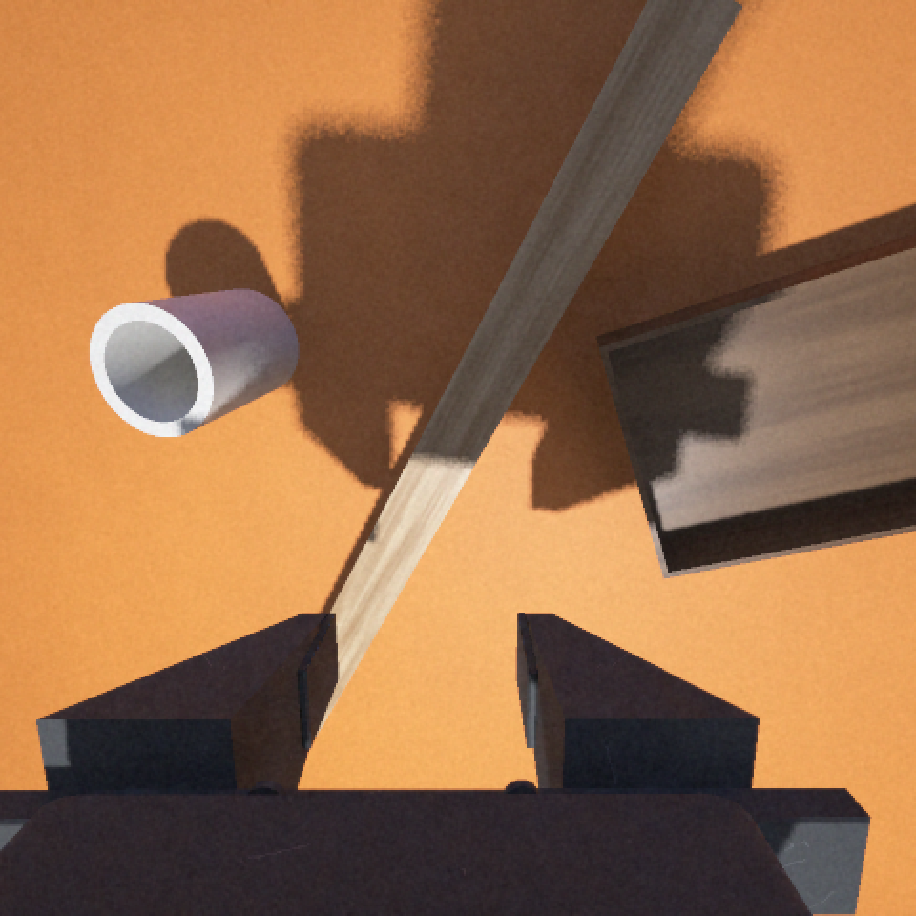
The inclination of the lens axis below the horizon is 66 deg.
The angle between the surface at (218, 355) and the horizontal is 89 deg.
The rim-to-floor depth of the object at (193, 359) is 3.9cm.
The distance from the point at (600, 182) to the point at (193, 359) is 10.3cm.
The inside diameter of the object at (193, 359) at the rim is 2.5cm.
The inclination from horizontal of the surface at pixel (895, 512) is 90 deg.
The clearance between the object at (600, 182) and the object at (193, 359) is 4.8cm.
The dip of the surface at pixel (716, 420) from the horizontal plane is 0 deg.
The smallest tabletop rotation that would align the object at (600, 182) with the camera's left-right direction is 63 deg.
